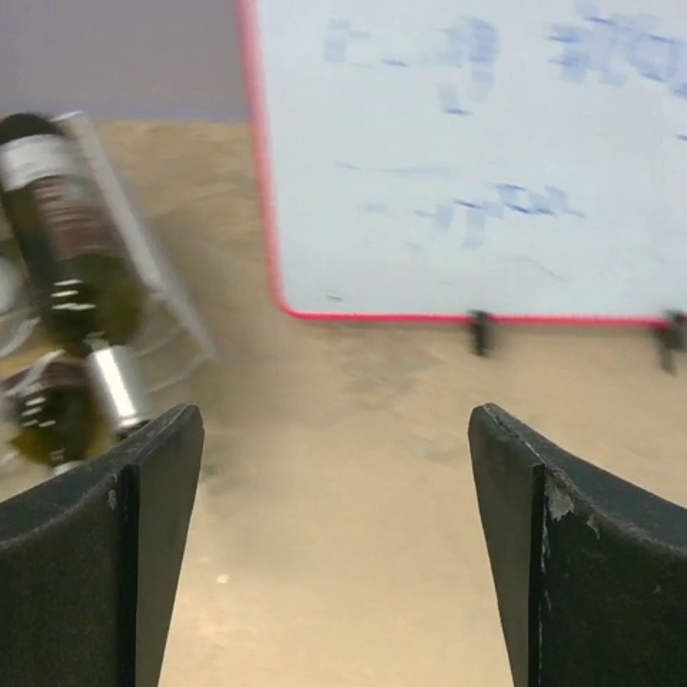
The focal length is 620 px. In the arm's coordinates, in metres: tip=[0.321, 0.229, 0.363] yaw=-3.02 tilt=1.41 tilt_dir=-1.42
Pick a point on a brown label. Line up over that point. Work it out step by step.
Brown label: at (79, 228)
Spot straight below the gripper: (408, 606)
Error right in the image ~ -0.202 m
Error up in the image ~ 0.220 m
Image right, in the arm's axes = (cos(yaw), sin(yaw)) = (cos(-3.02), sin(-3.02)) = (-0.993, -0.121)
Image up, in the arm's axes = (-sin(yaw), cos(yaw)) = (0.121, -0.993)
Move = error right * image right + error up * image up = -0.202 * (-0.993, -0.121) + 0.220 * (0.121, -0.993) = (0.227, -0.194) m
Goal = tip + move = (0.321, 0.229) + (0.227, -0.194) = (0.548, 0.035) m
Length of the move = sqrt(0.227**2 + (-0.194)**2) = 0.299 m
Lined up already (within 0.02 m)? 0.299 >= 0.02, so no
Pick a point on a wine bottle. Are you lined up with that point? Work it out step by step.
Wine bottle: at (55, 401)
Spot straight below the gripper: (408, 606)
Error right in the image ~ -0.264 m
Error up in the image ~ 0.145 m
Image right, in the arm's axes = (cos(yaw), sin(yaw)) = (cos(-3.02), sin(-3.02)) = (-0.993, -0.121)
Image up, in the arm's axes = (-sin(yaw), cos(yaw)) = (0.121, -0.993)
Move = error right * image right + error up * image up = -0.264 * (-0.993, -0.121) + 0.145 * (0.121, -0.993) = (0.280, -0.112) m
Goal = tip + move = (0.321, 0.229) + (0.280, -0.112) = (0.601, 0.117) m
Length of the move = sqrt(0.280**2 + (-0.112)**2) = 0.302 m
Lined up (within 0.02 m)? 0.302 >= 0.02, so no
